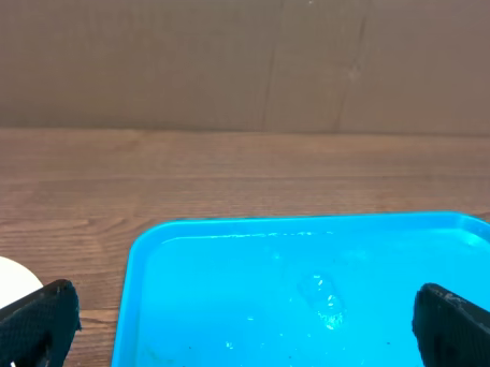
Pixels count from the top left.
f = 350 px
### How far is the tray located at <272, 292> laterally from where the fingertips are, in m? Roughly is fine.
It's 0.02 m to the right.

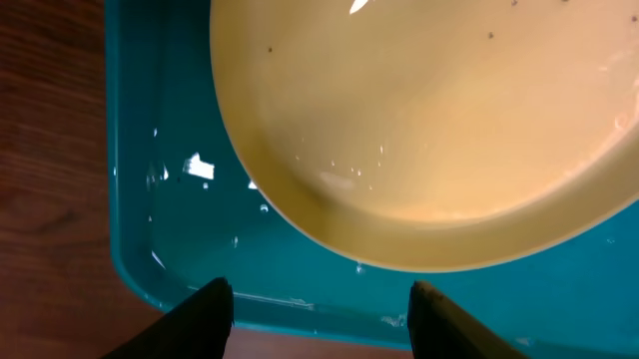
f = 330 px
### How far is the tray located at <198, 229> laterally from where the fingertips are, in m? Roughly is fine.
It's 0.06 m to the left.

